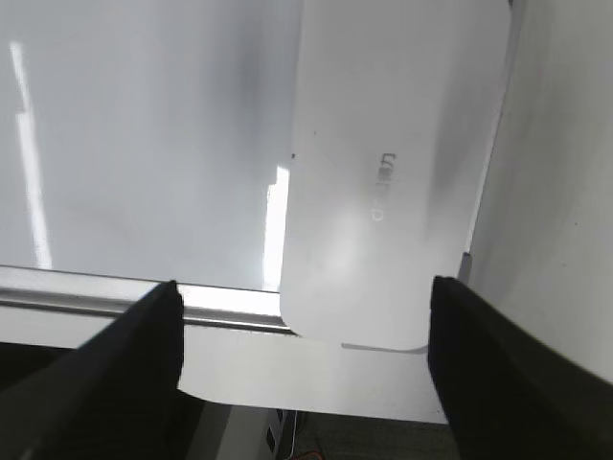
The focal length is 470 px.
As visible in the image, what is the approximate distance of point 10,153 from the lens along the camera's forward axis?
19.2 cm

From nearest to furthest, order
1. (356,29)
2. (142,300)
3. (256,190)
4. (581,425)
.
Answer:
1. (581,425)
2. (142,300)
3. (356,29)
4. (256,190)

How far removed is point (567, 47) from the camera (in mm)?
175

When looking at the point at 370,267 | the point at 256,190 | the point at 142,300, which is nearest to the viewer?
the point at 142,300

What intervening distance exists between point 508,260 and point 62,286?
0.19 meters

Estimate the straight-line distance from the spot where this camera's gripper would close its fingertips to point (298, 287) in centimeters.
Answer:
4.9

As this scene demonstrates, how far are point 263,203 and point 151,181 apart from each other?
1.83 inches

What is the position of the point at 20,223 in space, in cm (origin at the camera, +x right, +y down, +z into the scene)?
(-12.2, 0.5, 20.1)

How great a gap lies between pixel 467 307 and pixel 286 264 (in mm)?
78

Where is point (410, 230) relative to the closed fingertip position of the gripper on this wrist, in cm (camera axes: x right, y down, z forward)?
(3.5, -1.9, 3.6)

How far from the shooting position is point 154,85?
0.18 metres

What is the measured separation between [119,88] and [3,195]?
0.07 meters

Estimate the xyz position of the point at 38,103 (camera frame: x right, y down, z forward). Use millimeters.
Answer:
(-105, -43, 185)

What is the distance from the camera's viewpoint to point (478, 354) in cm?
9.2

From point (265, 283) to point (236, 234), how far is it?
0.03m

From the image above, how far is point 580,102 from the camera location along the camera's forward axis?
0.18 meters

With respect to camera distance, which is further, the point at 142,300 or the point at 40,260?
the point at 40,260

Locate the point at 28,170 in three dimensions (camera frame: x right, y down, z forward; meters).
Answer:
(-0.115, -0.017, 0.194)

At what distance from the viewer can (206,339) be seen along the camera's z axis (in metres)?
0.23

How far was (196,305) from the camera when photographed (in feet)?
0.68

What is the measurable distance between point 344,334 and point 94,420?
0.377 ft

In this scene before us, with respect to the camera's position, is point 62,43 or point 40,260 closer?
point 62,43

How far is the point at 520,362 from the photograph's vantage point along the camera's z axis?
0.08 meters

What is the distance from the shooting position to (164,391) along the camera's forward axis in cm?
10.6

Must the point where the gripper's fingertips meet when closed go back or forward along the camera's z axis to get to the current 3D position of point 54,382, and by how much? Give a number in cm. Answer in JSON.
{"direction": "back", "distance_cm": 4.6}

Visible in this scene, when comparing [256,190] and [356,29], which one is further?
[256,190]

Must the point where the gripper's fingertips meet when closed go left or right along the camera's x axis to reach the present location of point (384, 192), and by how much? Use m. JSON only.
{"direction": "right", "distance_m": 0.026}
